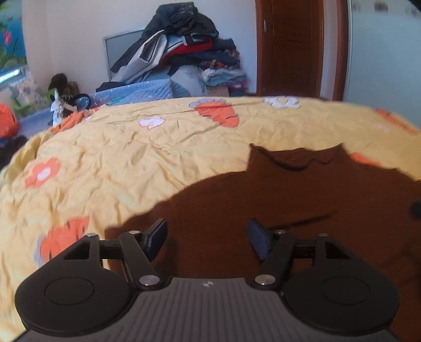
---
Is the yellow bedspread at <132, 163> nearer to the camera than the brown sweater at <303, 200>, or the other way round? The brown sweater.
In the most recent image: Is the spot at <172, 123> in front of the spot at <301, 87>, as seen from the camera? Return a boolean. True
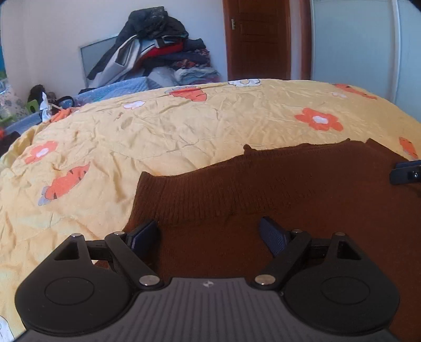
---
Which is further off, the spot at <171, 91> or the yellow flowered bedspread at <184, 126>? The spot at <171, 91>.
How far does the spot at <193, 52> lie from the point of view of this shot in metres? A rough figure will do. 1.73 m.
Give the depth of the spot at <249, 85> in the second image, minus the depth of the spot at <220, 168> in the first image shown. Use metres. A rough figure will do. 0.24 m.
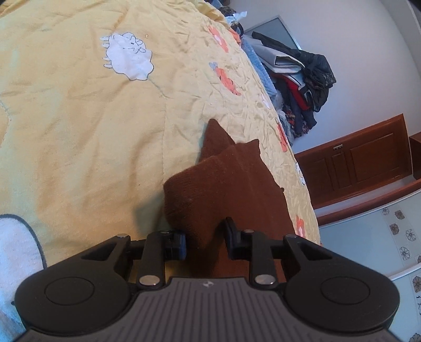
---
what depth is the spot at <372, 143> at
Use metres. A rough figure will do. 1.97 m.
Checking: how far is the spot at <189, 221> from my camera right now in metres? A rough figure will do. 0.12 m.
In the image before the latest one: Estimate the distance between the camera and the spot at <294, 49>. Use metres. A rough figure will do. 2.03 m.
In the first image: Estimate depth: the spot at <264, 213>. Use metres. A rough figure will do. 0.18 m.
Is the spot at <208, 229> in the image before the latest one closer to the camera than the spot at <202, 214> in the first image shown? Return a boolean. True
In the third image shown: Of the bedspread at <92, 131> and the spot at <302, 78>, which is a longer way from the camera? The spot at <302, 78>.
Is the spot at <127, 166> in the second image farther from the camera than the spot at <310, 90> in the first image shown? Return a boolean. False
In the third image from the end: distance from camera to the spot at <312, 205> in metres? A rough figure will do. 0.18 m.
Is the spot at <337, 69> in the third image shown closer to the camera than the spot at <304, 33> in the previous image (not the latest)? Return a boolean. False
